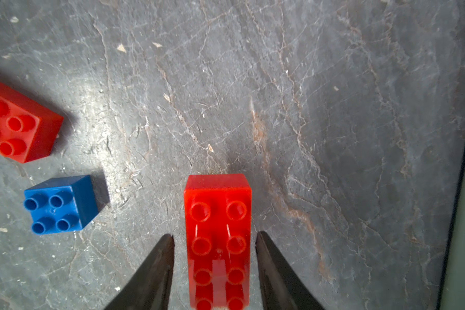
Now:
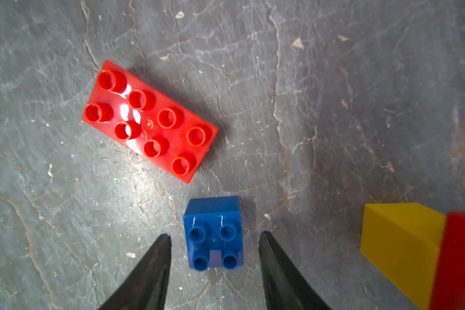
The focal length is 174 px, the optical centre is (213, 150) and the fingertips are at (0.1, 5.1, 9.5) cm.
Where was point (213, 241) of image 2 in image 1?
[46, 209]
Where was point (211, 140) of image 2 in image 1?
[37, 127]
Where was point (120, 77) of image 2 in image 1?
out of view
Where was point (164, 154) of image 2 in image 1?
out of view
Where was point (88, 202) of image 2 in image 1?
out of view
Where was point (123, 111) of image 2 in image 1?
out of view
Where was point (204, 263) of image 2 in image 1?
[41, 227]
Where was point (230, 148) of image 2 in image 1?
[77, 134]
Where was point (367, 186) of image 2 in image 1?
[194, 164]
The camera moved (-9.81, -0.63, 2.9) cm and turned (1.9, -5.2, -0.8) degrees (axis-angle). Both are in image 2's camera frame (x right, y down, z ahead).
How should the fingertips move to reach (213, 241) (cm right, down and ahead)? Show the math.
In image 1: (46, 209)
Lens distortion: small
Corrected for the turn = (46, 209) rotated by (-1.9, 5.2, 0.8) degrees = (72, 209)
Shift in x = 72 - 213 = -141 px
Pixels from centre = 72 - 213 = -141 px
Depth = (focal length * move right - pixels from centre * move ahead) / shift = (174 * (-9.81) - (-141) * 2.9) / (-141) = (-1706.94 - (-408.9)) / (-141) = -1298.04 / (-141) = 9.2 cm
Right of the camera: about 0.0 cm
Down from the camera: about 4.5 cm
Offset = (right, down, depth) - fingertips = (0.0, 4.5, 9.2) - (0.1, 5.1, 9.5) = (-0.1, -0.6, -0.3) cm
Between the fingers? yes
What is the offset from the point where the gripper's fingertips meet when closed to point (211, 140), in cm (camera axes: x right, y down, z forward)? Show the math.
In image 1: (37, 127)
Lens distortion: small
Corrected for the turn = (37, 127) rotated by (-1.9, 5.2, 0.8) degrees = (67, 132)
Shift in x = 67 - 211 = -144 px
Pixels from centre = 67 - 213 = -146 px
Depth = (focal length * move right - pixels from centre * move ahead) / shift = (174 * (-9.81) - (-146) * 2.9) / (-144) = (-1706.94 - (-423.4)) / (-144) = -1283.54 / (-144) = 8.9 cm
Right of the camera = (x - centre x) * depth / focal length = (211 - 213) * 8.9 / 174 = -0.1 cm
Down from the camera = (y - centre y) * depth / focal length = (140 - 150) * 8.9 / 174 = -0.5 cm
Offset = (right, down, depth) - fingertips = (-0.1, -0.5, 8.9) - (0.1, 5.1, 9.5) = (-0.2, -5.6, -0.6) cm
Between the fingers? no
